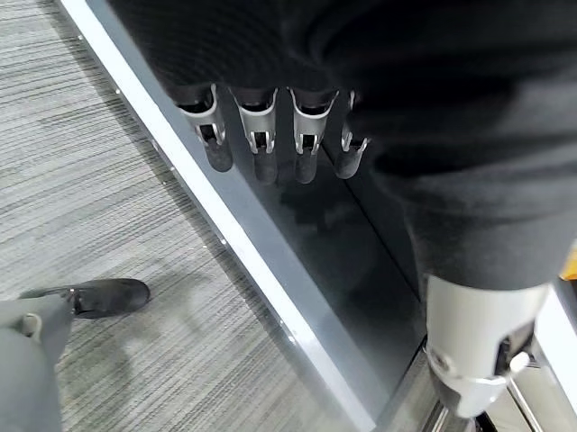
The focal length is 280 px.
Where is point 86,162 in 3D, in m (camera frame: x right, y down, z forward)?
(-0.367, -0.124, 0.499)

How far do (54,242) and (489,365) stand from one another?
585mm

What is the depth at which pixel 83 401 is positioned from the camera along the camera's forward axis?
1.437 feet

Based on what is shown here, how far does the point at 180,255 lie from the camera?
53.8 centimetres

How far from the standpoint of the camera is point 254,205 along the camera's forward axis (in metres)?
0.48

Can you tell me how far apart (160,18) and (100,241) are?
528mm

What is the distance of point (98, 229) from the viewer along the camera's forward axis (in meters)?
0.49

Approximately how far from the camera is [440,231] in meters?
0.06

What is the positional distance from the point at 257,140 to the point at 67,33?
62.4cm

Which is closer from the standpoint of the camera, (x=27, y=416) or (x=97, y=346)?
(x=27, y=416)

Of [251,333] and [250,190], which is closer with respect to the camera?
[250,190]

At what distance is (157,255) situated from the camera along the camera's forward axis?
521mm

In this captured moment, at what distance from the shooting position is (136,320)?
48.9 centimetres

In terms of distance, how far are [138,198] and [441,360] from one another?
0.56 m

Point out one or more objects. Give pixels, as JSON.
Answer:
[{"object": "grey floor", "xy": [98, 207]}]

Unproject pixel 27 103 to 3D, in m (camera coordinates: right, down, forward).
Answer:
(-0.455, -0.221, 0.476)

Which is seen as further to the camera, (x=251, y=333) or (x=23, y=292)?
(x=251, y=333)

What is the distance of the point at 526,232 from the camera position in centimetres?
5.2
